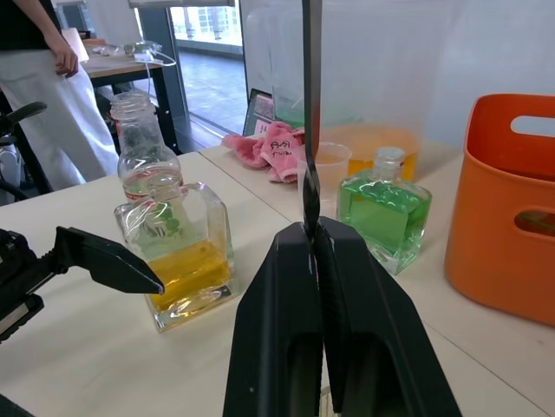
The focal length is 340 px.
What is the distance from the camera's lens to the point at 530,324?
0.31 metres

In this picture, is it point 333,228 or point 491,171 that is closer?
point 333,228

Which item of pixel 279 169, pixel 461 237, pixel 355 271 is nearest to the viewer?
pixel 355 271

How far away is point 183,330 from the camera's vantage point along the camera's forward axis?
321 mm

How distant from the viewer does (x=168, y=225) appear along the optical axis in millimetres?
285

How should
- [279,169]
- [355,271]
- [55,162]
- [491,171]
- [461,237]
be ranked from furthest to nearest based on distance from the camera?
[55,162], [279,169], [461,237], [491,171], [355,271]

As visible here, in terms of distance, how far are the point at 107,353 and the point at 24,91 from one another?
135.0 centimetres

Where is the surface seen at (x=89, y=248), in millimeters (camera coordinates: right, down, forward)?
(-115, 26, 206)

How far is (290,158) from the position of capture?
21.38 inches

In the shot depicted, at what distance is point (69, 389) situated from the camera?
0.893 ft

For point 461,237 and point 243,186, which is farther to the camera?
point 243,186

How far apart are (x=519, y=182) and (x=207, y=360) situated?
0.29 m

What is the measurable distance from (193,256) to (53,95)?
134.4 centimetres

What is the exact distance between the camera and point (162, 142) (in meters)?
0.34

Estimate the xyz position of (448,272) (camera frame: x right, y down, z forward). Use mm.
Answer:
(176, 68, 348)

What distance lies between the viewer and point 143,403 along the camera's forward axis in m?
0.26

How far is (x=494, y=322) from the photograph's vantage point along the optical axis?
0.32m

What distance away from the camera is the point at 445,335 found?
0.31m

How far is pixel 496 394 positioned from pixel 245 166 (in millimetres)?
482

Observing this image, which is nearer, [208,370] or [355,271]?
[355,271]

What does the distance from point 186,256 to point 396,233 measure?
0.706ft

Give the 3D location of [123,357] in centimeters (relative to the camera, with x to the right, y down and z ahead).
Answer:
(-13.6, 13.3, 29.7)
